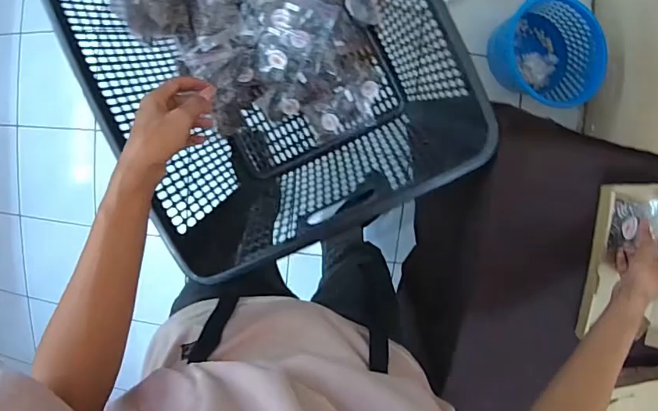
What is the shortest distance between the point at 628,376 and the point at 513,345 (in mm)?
214

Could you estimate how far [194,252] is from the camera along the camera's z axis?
0.613 metres

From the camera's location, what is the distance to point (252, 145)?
2.816ft

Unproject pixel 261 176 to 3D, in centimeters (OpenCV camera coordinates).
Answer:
(-12.0, -5.2, 85.2)

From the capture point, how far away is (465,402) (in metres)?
0.606

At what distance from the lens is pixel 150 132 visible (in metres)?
0.423

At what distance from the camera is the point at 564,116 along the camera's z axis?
126.3cm

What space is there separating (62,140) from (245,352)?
130.4 cm

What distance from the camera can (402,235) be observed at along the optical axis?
4.475 feet

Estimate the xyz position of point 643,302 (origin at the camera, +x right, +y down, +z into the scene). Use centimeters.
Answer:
(35.4, 10.8, 44.7)

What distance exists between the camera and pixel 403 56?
2.430ft

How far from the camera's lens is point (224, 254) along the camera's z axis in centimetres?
64.9

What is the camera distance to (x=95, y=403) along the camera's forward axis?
1.154ft

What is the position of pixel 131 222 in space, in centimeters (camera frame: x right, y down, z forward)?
(-17.6, 1.6, 40.5)
